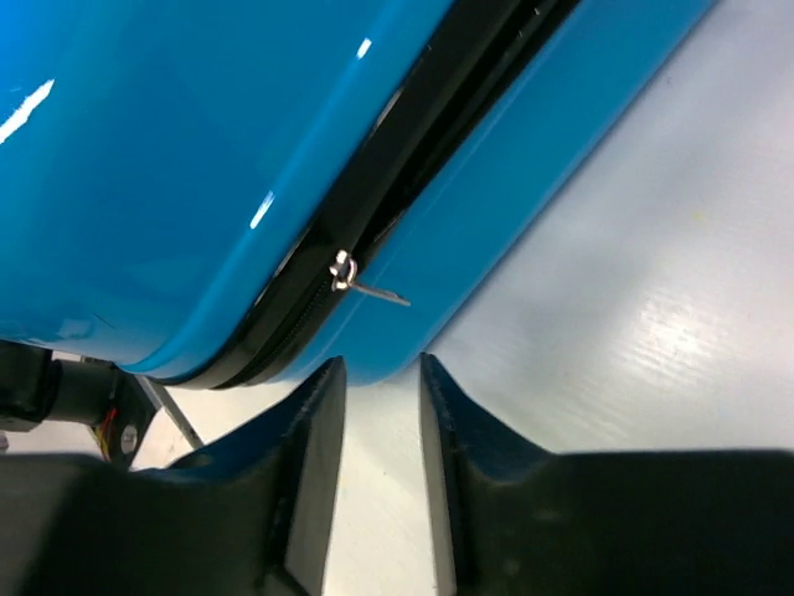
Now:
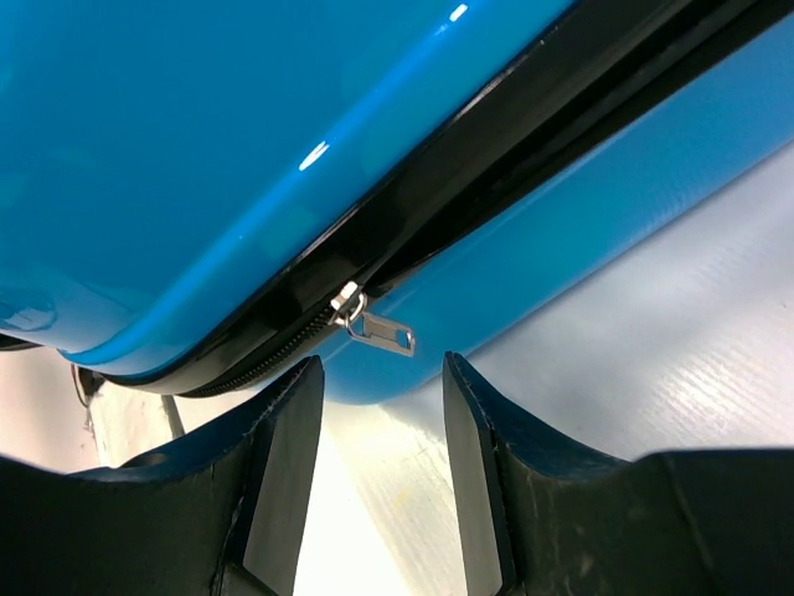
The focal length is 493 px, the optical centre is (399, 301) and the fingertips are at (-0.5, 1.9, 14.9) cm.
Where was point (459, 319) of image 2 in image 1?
[439, 281]
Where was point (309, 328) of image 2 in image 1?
[316, 299]
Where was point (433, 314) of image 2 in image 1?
[414, 278]
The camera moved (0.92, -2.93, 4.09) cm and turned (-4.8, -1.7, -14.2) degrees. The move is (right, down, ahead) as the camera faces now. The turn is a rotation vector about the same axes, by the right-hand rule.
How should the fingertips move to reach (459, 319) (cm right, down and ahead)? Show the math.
Same point in image 1: (439, 281)
Lens distortion: small
With the camera's turn undone = (439, 281) rotated by (4.8, 1.7, 14.2) degrees = (463, 252)
Disparity in y = 252 - 319 = -67 px
Pixels from centre = 252 - 301 = -49 px
Depth = (focal length · move down - pixels from centre · move ahead) / disparity = (493 · (-2.93) - (-49) · 4.09) / (-67) = (-1444.49 - (-200.41)) / (-67) = -1244.08 / (-67) = 18.6 cm
Right of the camera = (x - centre x) · depth / focal length = (459 - 399) · 18.6 / 493 = 2.3 cm
Down from the camera = (y - centre y) · depth / focal length = (319 - 301) · 18.6 / 493 = 0.7 cm
From the fingertips = (right, down, depth) - fingertips = (2.3, 0.7, 18.6) - (-0.5, 1.9, 14.9) = (2.8, -1.2, 3.7) cm
Between the fingers? no
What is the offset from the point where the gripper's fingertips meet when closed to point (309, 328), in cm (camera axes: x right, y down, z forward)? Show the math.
Same point in image 1: (316, 299)
Lens distortion: small
With the camera's turn undone = (316, 299) rotated by (4.8, 1.7, 14.2) degrees = (339, 240)
Disparity in y = 240 - 328 = -88 px
Pixels from centre = 240 - 301 = -61 px
Depth = (focal length · move down - pixels from centre · move ahead) / disparity = (493 · (-2.93) - (-61) · 4.09) / (-88) = (-1444.49 - (-249.49)) / (-88) = -1195 / (-88) = 13.6 cm
Right of the camera = (x - centre x) · depth / focal length = (309 - 399) · 13.6 / 493 = -2.5 cm
Down from the camera = (y - centre y) · depth / focal length = (328 - 301) · 13.6 / 493 = 0.7 cm
From the fingertips = (right, down, depth) - fingertips = (-2.5, 0.7, 13.6) - (-0.5, 1.9, 14.9) = (-2.0, -1.2, -1.3) cm
Between the fingers? no
